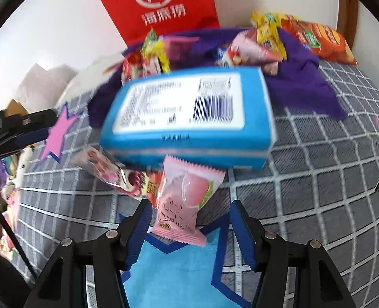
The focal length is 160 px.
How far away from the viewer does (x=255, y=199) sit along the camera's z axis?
133 millimetres

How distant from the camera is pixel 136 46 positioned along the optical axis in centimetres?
29.3

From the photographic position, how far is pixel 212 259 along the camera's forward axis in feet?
0.379

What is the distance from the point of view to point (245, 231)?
7.7 centimetres

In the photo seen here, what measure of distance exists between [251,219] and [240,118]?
0.225 feet

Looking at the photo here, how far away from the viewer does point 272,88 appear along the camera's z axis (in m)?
0.154

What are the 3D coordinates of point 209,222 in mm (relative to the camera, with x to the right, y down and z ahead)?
(18, 61, 134)

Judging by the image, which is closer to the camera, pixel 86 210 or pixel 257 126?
pixel 257 126

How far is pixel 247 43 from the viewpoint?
5.77 inches

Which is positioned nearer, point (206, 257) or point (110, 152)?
point (206, 257)

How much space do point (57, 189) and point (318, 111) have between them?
1.328 feet

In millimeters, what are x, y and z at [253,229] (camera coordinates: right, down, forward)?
(34, 40, 74)

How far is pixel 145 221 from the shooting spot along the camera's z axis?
0.091 metres

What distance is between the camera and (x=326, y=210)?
107mm

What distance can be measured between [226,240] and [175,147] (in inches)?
3.56

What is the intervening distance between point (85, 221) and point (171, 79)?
0.631 ft

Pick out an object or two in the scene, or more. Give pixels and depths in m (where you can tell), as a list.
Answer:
- blue star (177,277): 0.112 m
- pink peach snack packet (185,201)
- pink-white wrapper (103,169): 0.158 m

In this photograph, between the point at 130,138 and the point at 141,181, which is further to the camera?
the point at 141,181
